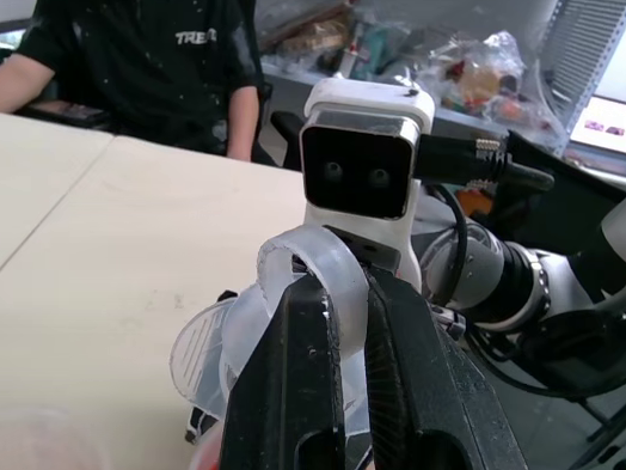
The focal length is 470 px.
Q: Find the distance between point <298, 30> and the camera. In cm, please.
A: Approximately 143.4 cm.
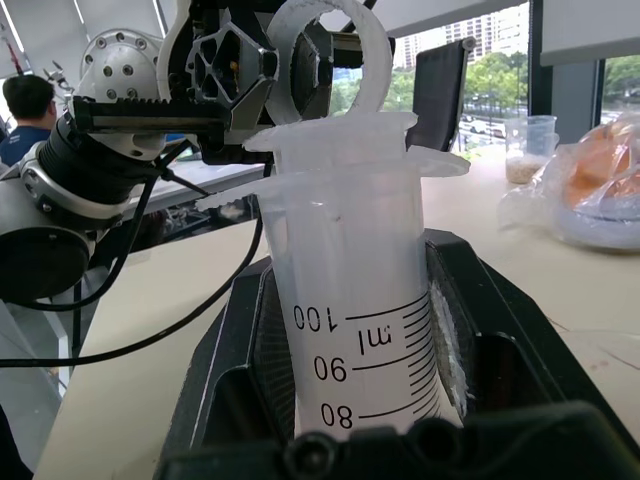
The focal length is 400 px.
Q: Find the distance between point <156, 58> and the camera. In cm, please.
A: Approximately 21.0 cm.
